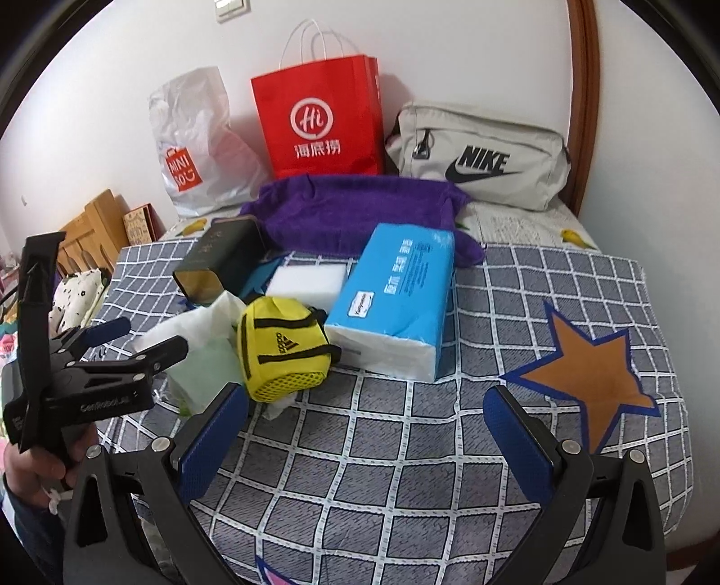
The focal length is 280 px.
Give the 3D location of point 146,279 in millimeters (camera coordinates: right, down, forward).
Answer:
(-399, -50, 387)

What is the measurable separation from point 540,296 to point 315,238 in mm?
290

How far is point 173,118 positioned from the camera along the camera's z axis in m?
0.342

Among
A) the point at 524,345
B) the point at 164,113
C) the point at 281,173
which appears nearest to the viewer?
the point at 524,345

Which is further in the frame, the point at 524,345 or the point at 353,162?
the point at 353,162

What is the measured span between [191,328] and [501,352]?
0.944 feet

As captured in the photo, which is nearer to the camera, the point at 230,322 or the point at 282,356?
the point at 282,356

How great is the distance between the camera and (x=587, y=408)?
17.1cm

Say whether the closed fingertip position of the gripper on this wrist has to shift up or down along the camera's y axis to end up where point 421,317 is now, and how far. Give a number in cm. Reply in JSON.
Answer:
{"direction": "up", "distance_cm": 2.9}

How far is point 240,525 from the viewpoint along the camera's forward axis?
0.141m

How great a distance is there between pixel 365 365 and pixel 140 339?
223 mm

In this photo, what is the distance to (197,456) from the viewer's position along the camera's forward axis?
0.064 m

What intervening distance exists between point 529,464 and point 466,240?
300 millimetres

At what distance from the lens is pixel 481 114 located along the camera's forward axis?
383mm

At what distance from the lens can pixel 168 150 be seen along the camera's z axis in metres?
0.389

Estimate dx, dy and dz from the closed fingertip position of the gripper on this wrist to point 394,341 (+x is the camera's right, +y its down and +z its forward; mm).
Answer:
(19, -11, 69)

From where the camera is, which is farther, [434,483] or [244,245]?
[244,245]

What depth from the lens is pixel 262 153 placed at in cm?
54.6

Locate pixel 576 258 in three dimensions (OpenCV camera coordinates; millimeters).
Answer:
(291, -67, 299)

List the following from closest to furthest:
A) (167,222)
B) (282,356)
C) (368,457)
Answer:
(368,457) < (282,356) < (167,222)

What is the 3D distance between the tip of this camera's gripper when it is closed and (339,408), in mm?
100

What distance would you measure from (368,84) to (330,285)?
1.260 ft

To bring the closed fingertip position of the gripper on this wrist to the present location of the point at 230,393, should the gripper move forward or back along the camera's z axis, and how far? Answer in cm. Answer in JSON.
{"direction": "back", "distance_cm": 3.5}

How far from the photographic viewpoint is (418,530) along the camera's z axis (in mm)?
132

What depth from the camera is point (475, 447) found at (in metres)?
0.164

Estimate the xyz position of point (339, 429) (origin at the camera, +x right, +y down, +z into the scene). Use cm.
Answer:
(-2.1, 9.8, 20.3)

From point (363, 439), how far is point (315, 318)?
0.383ft
